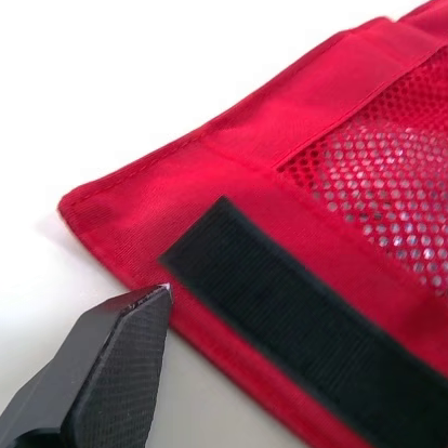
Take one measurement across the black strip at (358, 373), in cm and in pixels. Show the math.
True size ≈ 2.2 cm
Opposite edges: (330, 408), (390, 336)
Size in pixels = √((390 - 330)² + (408 - 336)²) = 94 px
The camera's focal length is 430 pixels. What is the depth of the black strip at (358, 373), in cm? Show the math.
Distance from the camera = focal length × true size / size in pixels = 430 × 2.2 / 94 = 10.1 cm
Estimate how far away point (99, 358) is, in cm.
6.6
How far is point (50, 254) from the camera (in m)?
0.103
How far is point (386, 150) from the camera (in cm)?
13.4
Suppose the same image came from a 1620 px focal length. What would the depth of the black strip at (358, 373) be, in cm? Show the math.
Distance from the camera = focal length × true size / size in pixels = 1620 × 2.2 / 94 = 37.9 cm
